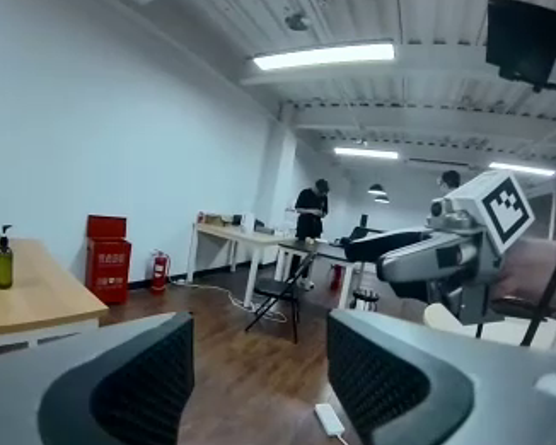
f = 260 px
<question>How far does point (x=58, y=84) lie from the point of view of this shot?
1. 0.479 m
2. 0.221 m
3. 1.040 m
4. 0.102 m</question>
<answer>3</answer>
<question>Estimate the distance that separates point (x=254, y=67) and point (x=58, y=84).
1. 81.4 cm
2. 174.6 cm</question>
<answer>2</answer>
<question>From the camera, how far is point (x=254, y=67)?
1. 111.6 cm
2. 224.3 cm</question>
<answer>2</answer>
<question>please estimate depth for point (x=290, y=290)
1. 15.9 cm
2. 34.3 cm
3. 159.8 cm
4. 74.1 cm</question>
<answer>3</answer>
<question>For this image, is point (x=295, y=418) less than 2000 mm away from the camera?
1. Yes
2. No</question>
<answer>1</answer>
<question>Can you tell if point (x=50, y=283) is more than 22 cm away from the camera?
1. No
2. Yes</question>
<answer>2</answer>
